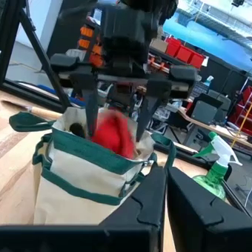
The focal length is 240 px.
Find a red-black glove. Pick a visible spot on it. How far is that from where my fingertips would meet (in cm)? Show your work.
Where the fingertips would meet: at (163, 175), depth ≈ 10.9 cm
Red-black glove: at (112, 136), depth ≈ 28.6 cm
Forward = object depth − fingertip depth = 28.6 − 10.9 = 17.7 cm
Right of the fingertips ≈ -4.5 cm
Down from the fingertips ≈ -1.6 cm
Distance = √(forward² + right² + down²) = √(17.7² + (-4.5)² + (-1.6)²) = 18.3 cm
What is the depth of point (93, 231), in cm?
3.5
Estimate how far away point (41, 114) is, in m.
0.644
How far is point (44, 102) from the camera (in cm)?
71.5
